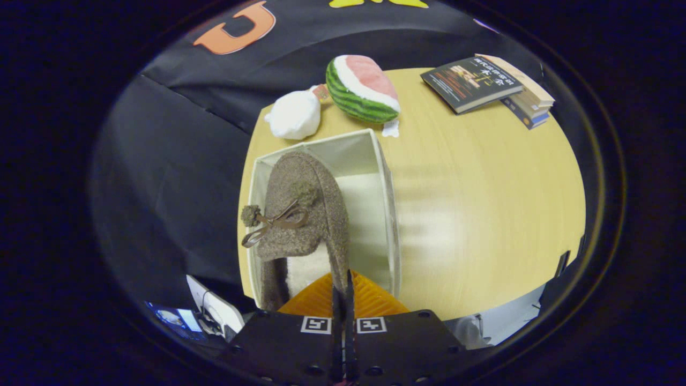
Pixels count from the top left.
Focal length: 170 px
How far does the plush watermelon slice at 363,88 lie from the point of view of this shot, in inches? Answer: roughly 11.1 inches
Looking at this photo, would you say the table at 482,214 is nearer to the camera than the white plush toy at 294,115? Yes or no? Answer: yes
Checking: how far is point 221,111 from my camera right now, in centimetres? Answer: roughly 59.1 centimetres
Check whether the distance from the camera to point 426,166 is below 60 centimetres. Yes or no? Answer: yes
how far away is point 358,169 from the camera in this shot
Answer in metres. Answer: roughly 0.317 metres
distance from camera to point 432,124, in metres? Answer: roughly 0.343 metres
